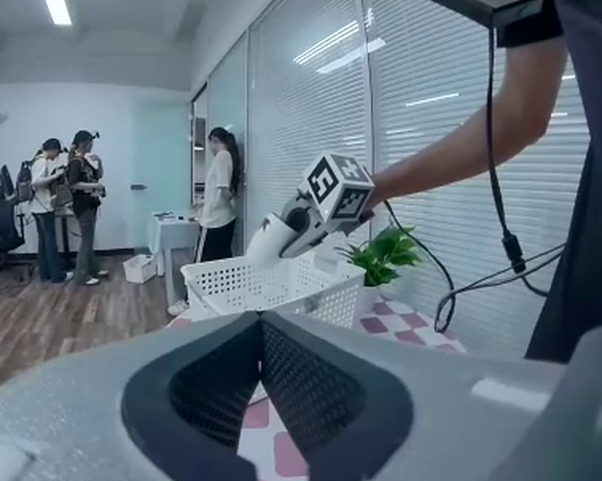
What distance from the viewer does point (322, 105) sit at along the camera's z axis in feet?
3.417

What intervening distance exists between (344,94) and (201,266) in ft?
2.965

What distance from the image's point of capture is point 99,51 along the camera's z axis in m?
2.040

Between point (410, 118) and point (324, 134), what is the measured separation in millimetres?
433

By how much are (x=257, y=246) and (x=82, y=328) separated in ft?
6.572

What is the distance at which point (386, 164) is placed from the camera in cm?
85.4

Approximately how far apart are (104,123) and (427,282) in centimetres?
396.8

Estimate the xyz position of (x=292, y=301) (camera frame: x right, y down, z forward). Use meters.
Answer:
(-0.014, 0.104, 0.411)

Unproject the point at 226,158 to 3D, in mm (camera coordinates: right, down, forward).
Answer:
(-544, -603, 1645)

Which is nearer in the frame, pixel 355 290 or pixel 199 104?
pixel 355 290

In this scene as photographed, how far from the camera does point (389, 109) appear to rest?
78.9 centimetres

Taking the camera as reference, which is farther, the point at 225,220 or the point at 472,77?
the point at 225,220

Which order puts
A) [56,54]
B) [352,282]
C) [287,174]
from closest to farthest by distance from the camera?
[352,282]
[287,174]
[56,54]

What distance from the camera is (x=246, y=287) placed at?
2.114 feet

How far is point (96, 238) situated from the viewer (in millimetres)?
2771

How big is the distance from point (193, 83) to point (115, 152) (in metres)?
1.559

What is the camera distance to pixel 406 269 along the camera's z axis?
0.864 metres

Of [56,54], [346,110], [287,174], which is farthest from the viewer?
[56,54]

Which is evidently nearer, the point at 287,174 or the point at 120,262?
the point at 287,174

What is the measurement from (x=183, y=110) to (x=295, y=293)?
142.92 inches

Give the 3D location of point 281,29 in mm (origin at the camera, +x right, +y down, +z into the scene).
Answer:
(-83, -1333, 1170)

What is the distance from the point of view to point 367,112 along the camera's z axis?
85.0 centimetres

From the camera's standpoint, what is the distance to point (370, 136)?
862mm
